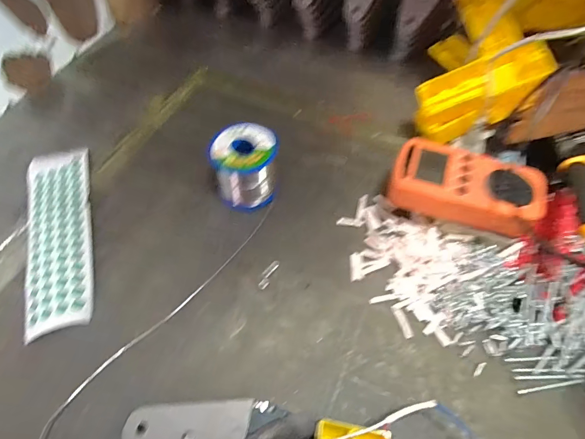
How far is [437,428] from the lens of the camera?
10.89 inches

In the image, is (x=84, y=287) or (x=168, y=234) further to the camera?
(x=168, y=234)

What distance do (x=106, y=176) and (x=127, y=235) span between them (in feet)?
0.299

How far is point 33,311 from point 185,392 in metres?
0.158

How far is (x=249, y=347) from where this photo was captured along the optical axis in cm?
31.0

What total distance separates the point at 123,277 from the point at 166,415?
0.439ft

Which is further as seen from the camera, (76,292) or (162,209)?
(162,209)

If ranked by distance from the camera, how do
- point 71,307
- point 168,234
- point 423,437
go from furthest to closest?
point 168,234, point 71,307, point 423,437

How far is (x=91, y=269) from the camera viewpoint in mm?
340

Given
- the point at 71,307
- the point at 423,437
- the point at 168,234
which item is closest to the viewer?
the point at 423,437

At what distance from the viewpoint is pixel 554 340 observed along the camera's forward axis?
30.6cm

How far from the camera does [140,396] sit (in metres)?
0.285

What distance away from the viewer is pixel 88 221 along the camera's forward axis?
36.9 centimetres

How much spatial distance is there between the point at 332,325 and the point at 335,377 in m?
0.043

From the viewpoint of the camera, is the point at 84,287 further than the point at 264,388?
Yes

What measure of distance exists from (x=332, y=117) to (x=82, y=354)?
0.380m

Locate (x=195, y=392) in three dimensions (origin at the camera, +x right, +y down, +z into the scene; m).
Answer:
(-0.078, 0.139, 0.288)

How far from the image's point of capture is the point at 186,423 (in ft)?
0.867

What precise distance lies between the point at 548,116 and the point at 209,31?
1.784 ft

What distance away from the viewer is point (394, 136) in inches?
17.49

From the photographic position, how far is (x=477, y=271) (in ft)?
1.107

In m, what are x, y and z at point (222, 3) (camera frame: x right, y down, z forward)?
(-0.112, -0.344, 0.573)

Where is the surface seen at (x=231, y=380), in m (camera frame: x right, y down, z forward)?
(-0.050, 0.132, 0.295)
